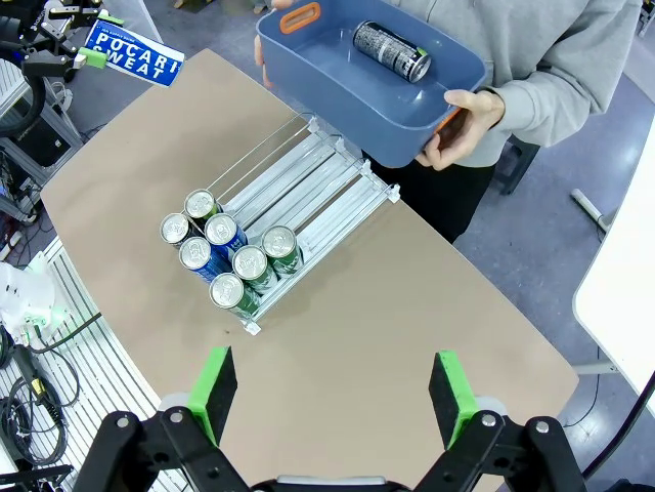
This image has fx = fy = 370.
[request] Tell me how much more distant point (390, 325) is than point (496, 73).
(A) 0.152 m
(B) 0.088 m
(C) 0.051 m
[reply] (A)
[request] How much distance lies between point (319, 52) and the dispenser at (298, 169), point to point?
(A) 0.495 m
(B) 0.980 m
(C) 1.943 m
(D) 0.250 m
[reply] (D)
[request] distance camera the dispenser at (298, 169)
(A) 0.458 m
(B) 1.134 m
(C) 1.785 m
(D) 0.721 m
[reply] (D)
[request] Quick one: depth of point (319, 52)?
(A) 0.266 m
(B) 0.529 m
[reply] (B)
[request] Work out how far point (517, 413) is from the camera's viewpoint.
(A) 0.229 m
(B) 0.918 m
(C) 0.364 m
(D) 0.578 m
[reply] (D)
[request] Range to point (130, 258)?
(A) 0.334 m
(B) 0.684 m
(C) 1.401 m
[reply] (B)
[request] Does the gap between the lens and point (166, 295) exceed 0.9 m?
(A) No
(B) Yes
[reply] (A)
